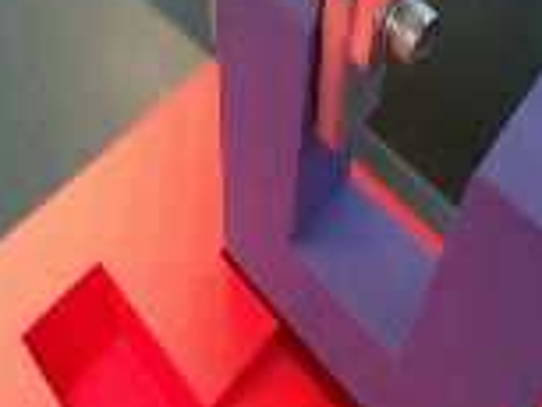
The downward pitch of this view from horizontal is 54 deg.
